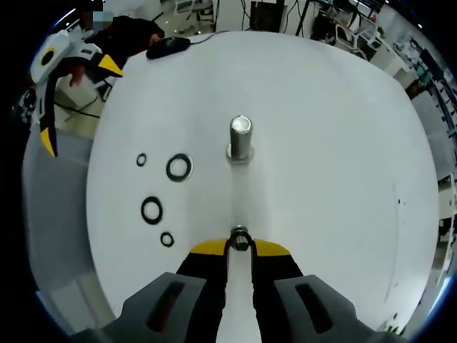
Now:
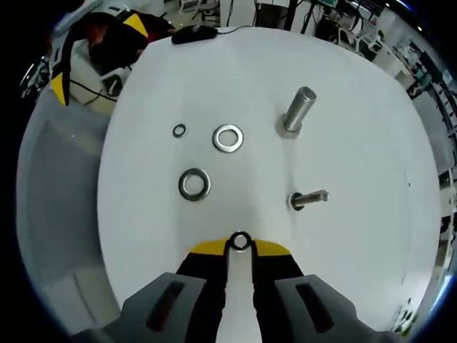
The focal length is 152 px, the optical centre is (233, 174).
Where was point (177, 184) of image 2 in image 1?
[140, 209]
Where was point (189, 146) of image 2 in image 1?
[148, 175]
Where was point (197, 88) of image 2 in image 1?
[160, 112]
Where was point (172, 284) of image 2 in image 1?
on the gripper
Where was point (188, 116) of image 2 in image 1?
[150, 144]
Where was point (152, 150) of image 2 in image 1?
[122, 177]
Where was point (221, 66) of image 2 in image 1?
[186, 84]
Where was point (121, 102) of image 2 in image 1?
[101, 125]
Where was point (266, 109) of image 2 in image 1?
[221, 134]
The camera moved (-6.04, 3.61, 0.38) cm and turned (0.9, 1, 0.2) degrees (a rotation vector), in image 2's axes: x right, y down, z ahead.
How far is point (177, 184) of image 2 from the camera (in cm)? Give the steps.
In image 1: (140, 209)
Lens distortion: too large to triangulate
Depth: about 15.5 cm
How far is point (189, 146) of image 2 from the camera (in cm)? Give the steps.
In image 1: (148, 175)
Lens distortion: too large to triangulate
Depth: about 16.6 cm
